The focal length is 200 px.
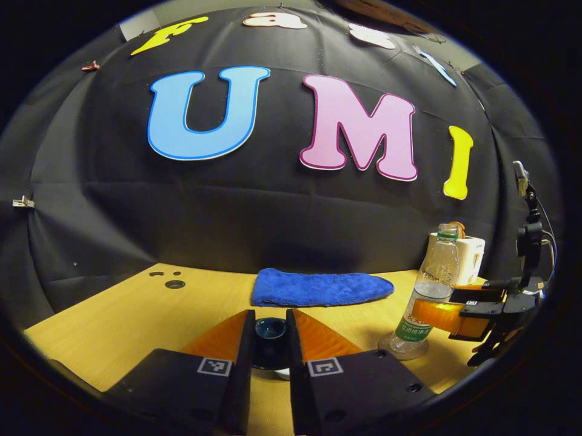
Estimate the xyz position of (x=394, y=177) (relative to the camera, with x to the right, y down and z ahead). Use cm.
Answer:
(28.9, -12.6, 46.4)

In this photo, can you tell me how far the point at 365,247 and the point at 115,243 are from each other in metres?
0.77

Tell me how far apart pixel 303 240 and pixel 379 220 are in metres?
0.23

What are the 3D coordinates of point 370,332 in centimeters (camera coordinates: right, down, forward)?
(15.2, 23.2, 26.9)

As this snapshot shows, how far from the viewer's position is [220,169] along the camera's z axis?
40.3 cm

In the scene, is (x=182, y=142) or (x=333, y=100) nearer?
(x=182, y=142)

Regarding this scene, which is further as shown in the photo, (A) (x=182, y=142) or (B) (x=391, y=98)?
(B) (x=391, y=98)

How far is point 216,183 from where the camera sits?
41.3 cm

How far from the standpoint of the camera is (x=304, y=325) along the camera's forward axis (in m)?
0.11

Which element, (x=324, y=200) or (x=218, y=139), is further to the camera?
(x=324, y=200)

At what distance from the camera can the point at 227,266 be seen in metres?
0.52

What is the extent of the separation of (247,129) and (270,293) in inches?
16.68

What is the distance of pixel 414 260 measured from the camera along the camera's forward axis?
57.1 cm

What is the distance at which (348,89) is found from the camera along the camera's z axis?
1.280 feet

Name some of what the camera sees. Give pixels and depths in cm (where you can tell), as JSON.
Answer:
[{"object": "desk", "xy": [133, 315], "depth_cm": 22.5}, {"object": "water bottle", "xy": [427, 297]}, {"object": "round coaster", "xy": [418, 350]}, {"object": "dark blue teacup lid", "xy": [270, 328], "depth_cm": 11.8}]

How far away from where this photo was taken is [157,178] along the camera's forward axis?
1.261 ft

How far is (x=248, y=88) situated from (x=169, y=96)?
207mm

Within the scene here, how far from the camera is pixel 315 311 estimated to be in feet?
1.17
